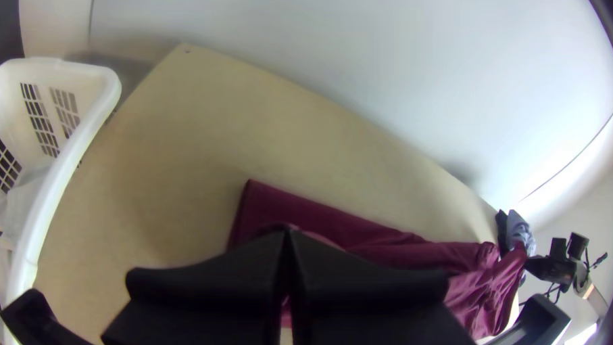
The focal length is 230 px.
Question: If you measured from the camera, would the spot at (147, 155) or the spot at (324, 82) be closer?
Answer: spot at (147, 155)

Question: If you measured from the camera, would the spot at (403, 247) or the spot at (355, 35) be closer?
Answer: spot at (403, 247)

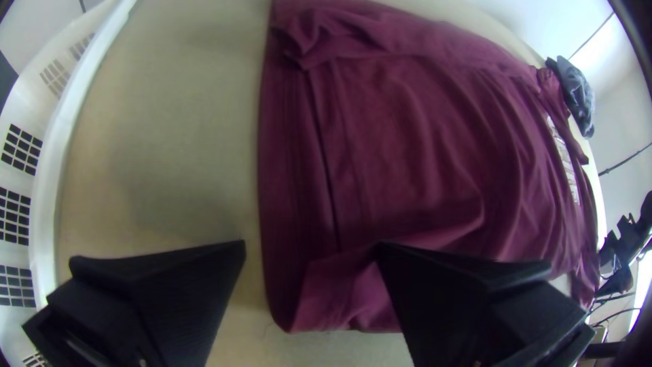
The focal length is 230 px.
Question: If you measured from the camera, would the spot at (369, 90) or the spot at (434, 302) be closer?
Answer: spot at (434, 302)

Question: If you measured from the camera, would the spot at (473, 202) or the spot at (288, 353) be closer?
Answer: spot at (288, 353)

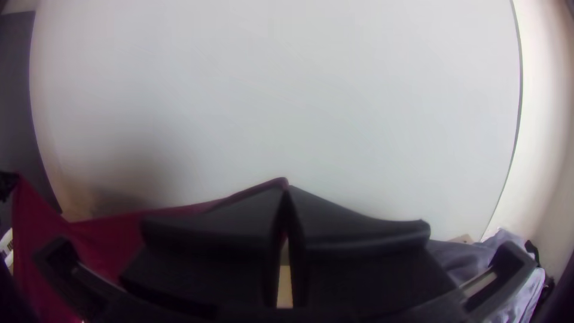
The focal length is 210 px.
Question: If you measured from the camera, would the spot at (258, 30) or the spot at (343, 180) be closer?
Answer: spot at (258, 30)

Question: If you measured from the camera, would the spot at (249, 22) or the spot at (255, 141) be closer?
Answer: spot at (249, 22)

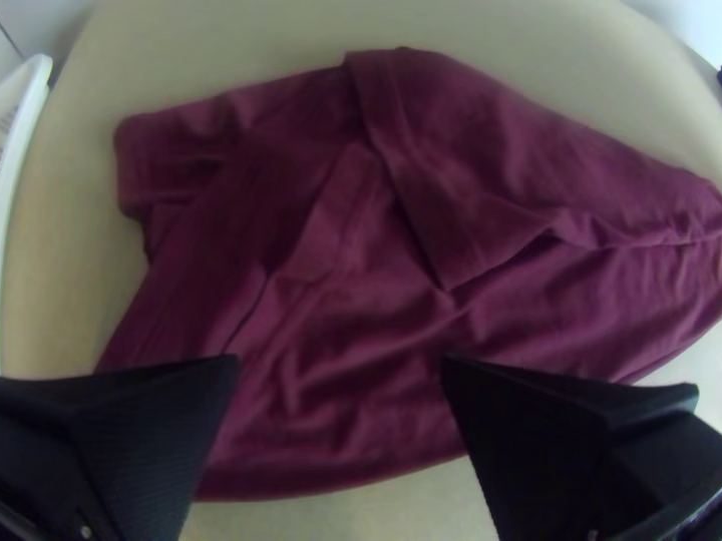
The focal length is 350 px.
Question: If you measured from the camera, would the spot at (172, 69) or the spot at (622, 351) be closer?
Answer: spot at (622, 351)

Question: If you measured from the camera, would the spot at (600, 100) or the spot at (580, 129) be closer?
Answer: spot at (580, 129)

